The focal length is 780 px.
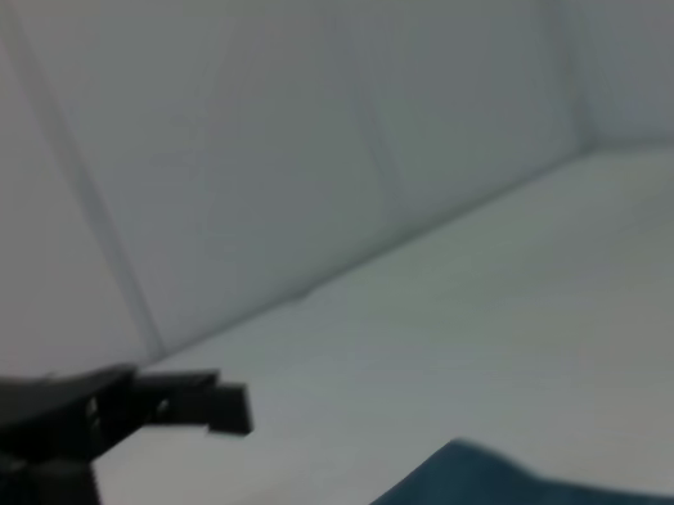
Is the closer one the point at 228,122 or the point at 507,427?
the point at 507,427

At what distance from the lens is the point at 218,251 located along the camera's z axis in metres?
0.94

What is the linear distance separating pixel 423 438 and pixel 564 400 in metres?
0.09

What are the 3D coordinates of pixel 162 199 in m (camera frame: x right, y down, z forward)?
(-0.201, -0.061, 0.904)

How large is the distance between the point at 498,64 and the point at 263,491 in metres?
0.82

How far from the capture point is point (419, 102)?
1.08m

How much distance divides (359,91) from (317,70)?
0.225ft

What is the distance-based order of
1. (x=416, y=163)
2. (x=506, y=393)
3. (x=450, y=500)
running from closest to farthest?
(x=450, y=500) < (x=506, y=393) < (x=416, y=163)

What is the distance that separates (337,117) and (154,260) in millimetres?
303

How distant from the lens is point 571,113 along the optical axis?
1.23 m

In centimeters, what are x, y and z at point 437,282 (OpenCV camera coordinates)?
(10.8, 3.2, 83.0)

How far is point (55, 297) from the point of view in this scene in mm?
854

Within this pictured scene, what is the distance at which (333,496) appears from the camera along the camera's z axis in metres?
0.48

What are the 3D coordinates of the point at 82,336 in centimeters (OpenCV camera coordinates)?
(-28.0, 9.2, 87.3)

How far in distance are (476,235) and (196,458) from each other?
0.48 metres

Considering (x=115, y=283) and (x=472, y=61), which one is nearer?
(x=115, y=283)

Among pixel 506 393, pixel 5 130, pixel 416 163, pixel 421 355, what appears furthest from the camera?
pixel 416 163

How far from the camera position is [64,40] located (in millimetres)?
842

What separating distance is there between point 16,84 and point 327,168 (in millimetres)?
379

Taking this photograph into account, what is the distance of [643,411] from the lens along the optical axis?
462 millimetres

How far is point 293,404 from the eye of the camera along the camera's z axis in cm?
64.4

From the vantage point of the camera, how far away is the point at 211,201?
935mm

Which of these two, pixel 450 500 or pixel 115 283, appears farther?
pixel 115 283
